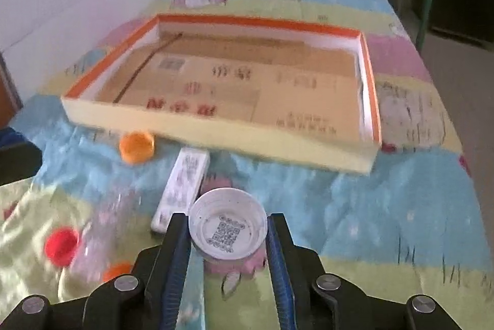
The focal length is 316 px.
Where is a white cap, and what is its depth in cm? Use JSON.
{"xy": [228, 232], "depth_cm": 12.1}
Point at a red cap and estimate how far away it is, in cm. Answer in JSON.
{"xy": [61, 244], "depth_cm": 19.3}
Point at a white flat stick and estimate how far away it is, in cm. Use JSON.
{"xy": [180, 188], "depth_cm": 22.7}
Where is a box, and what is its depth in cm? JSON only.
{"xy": [371, 97], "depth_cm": 27.5}
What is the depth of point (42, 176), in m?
0.249
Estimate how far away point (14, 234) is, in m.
0.205
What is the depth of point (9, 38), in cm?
30.0
